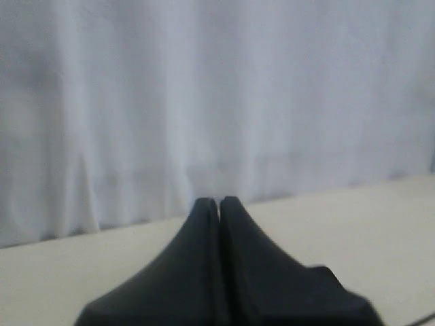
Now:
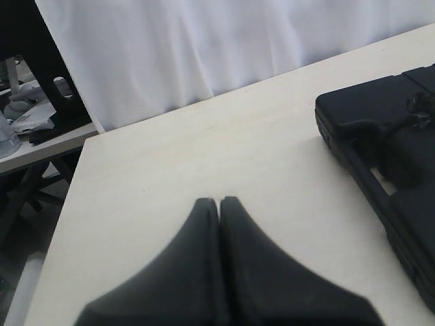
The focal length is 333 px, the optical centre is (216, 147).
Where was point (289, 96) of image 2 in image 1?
hidden
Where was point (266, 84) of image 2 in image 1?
[155, 227]
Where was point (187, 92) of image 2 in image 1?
[71, 223]
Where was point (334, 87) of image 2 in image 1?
hidden
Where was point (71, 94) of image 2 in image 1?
out of view
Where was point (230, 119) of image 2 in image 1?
[110, 267]
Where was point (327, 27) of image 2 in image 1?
[217, 184]
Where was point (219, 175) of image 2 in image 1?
out of view
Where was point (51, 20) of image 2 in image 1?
out of view
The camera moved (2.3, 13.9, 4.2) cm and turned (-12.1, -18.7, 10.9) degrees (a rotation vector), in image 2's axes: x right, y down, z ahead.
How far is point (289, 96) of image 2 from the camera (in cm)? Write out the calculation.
Same point in image 1: hidden, so can't triangulate
Depth ≈ 58.8 cm
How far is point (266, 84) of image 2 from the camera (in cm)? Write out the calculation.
Same point in image 1: (155, 227)
Lens distortion: small
Without the rotation = (155, 227) rotated by (12.1, 18.7, -10.9) degrees = (274, 154)
Parallax in y = 154 - 84 = 70 px
Pixels from centre = 154 - 147 = 7 px
Depth = (focal length × move down - pixels from centre × move ahead) / parallax = (333 × 13.9 - 7 × 4.2) / 70 = (4628.7 - 29.4) / 70 = 4599.3 / 70 = 65.7 cm
